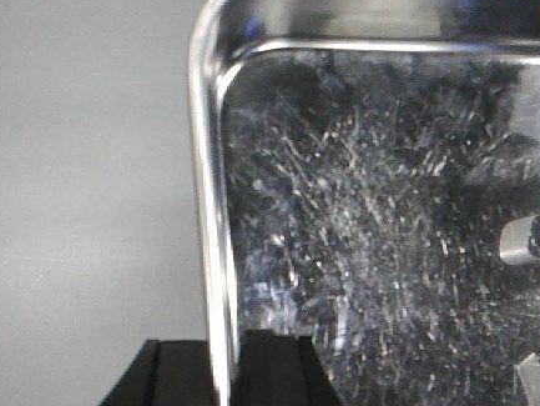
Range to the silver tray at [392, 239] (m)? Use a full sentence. From where the picture was taken, the silver tray at [392, 239] is about 0.176 m away.
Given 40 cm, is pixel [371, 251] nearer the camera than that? yep
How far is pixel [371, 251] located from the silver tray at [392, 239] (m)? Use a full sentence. A string stretched from pixel [371, 251] to the silver tray at [392, 239] would measure 0.008 m.
